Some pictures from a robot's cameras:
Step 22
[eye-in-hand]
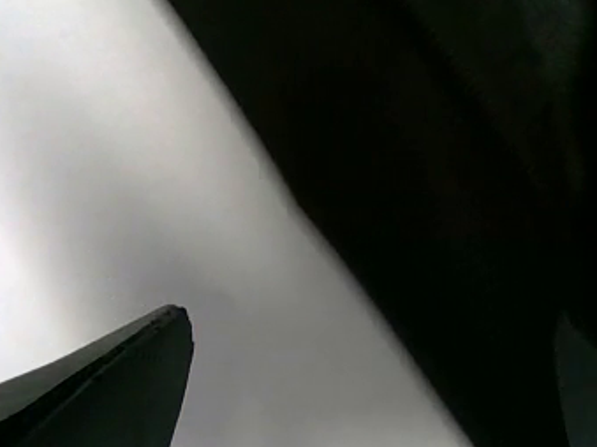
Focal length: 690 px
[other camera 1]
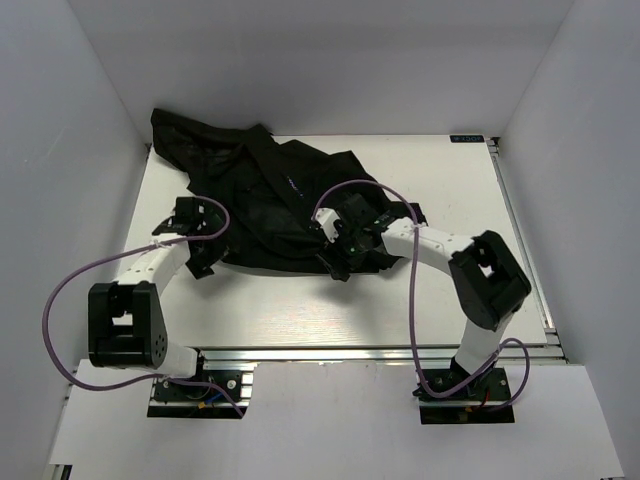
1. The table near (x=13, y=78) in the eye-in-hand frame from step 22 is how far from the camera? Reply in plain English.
The range from the camera to the table near (x=13, y=78) in the eye-in-hand frame from step 22 is 17.9 cm.
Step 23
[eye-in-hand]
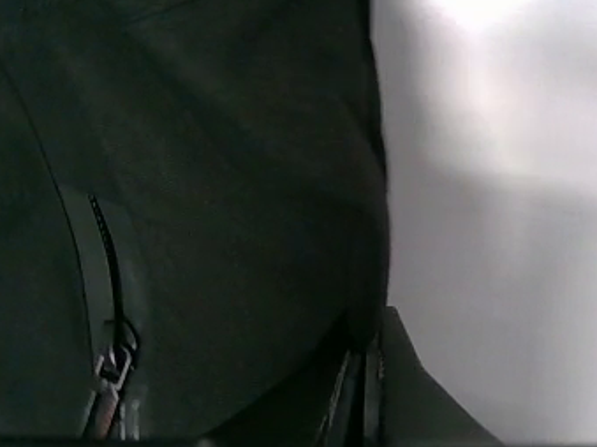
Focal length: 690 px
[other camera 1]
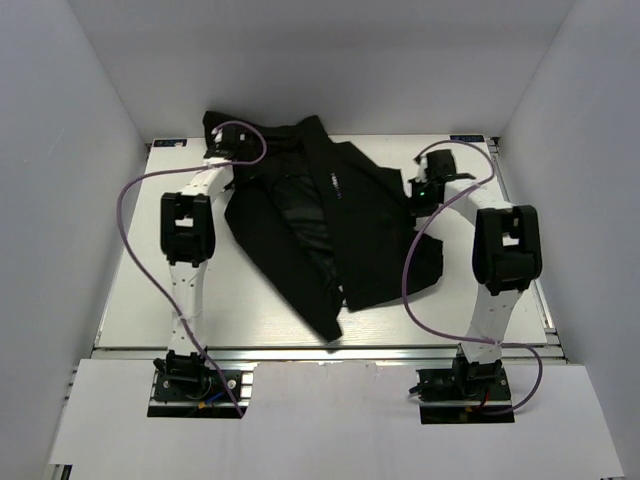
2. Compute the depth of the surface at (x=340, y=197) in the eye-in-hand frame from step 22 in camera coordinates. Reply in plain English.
Seen from the camera, the surface at (x=340, y=197) in the eye-in-hand frame from step 22 lies at a depth of 17.3 cm.
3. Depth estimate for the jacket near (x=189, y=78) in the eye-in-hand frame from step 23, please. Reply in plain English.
Seen from the camera, the jacket near (x=189, y=78) in the eye-in-hand frame from step 23 lies at a depth of 16.4 cm.
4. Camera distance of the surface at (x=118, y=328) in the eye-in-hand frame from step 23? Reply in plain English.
Seen from the camera, the surface at (x=118, y=328) in the eye-in-hand frame from step 23 lies at a depth of 19.7 cm.
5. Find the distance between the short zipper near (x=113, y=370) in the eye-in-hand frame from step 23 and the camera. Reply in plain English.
In camera coordinates, the short zipper near (x=113, y=370) in the eye-in-hand frame from step 23 has a depth of 20.1 cm.
